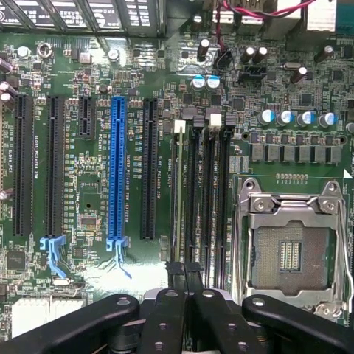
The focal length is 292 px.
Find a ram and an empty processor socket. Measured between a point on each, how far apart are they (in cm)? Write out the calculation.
Ram: pixel (176, 199), depth ≈ 19.2 cm
Empty processor socket: pixel (291, 254), depth ≈ 19.2 cm
Gap in the image plane ≈ 8.5 cm
Depth gap = 19.2 − 19.2 = 0.0 cm
Straight-line distance = √(gap in the image plane² + depth gap²) = √(8.5² + 0.0²) = 8.5 cm
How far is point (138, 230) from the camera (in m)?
0.192
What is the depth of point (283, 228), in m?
0.191
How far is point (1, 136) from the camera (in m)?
0.186
